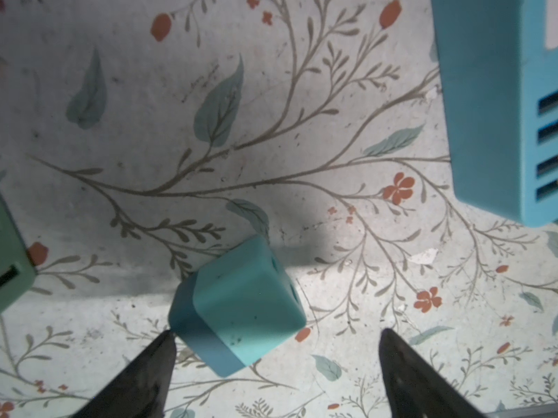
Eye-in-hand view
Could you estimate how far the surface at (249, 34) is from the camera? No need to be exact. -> The depth is 8cm.
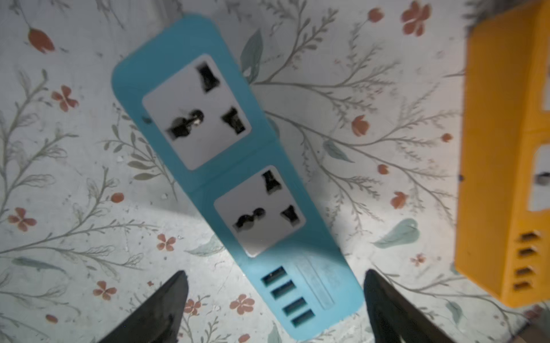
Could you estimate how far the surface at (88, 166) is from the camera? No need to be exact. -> The depth is 11cm.
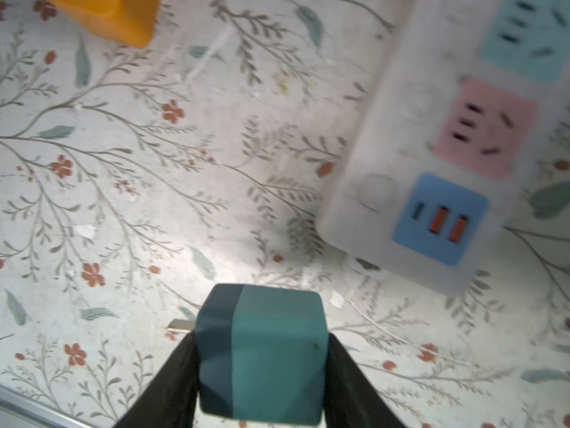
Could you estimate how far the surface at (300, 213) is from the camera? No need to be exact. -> The depth is 15cm.
